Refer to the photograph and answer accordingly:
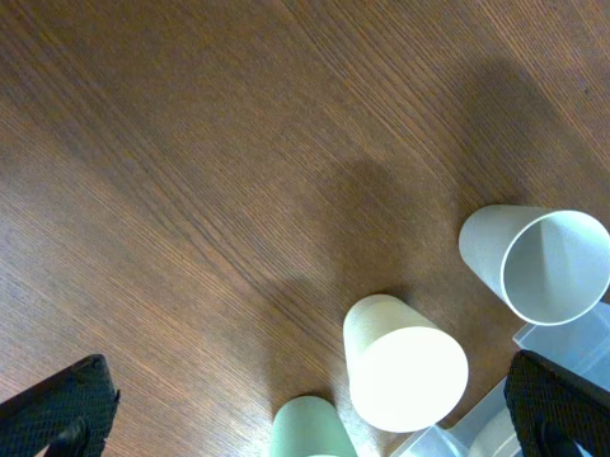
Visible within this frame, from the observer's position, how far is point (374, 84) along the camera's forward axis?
0.992 ft

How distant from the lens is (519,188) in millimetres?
330

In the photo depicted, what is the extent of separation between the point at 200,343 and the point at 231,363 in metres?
0.031

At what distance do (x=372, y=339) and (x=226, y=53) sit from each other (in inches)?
8.57

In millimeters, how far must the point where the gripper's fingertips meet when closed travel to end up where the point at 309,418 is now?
250

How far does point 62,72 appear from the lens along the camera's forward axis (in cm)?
28.2

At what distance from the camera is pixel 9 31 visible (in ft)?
0.901

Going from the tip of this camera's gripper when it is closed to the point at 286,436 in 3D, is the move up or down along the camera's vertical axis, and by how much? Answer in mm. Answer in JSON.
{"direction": "down", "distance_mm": 119}

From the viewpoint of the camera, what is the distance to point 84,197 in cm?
30.2

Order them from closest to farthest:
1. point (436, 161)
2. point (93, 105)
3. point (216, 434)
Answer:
point (93, 105) → point (436, 161) → point (216, 434)

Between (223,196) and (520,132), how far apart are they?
0.237m

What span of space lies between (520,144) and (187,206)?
264mm

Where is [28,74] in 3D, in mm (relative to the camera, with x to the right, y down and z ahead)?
(-187, -105, 281)

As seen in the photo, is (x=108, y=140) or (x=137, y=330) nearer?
(x=108, y=140)

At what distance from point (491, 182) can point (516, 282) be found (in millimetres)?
81

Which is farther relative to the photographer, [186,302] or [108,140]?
[186,302]

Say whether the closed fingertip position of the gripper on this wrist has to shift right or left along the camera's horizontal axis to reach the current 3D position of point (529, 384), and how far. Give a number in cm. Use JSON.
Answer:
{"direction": "right", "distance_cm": 4.6}

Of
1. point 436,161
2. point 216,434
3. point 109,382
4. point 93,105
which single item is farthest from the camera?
point 216,434

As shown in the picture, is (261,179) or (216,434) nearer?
(261,179)

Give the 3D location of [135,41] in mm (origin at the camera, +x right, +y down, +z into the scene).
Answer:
(-115, -128, 282)

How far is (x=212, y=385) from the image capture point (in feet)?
1.127

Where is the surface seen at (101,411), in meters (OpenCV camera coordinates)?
(-0.045, 0.040, 0.091)

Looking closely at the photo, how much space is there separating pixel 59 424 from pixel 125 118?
0.844 ft

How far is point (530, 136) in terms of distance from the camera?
321 millimetres

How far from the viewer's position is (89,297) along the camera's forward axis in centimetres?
31.8

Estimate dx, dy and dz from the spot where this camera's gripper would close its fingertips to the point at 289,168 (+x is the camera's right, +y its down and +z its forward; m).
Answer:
(-0.013, -0.079, 0.215)

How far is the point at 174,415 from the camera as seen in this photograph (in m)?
0.347
